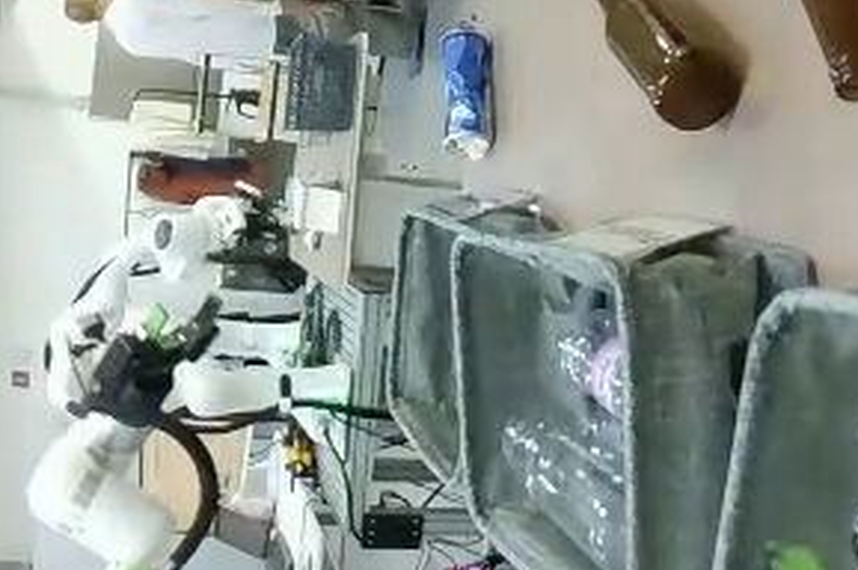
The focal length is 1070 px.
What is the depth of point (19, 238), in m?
5.310
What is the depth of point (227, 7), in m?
4.336
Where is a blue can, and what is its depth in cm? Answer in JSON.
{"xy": [464, 46], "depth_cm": 110.6}
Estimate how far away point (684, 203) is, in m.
0.687
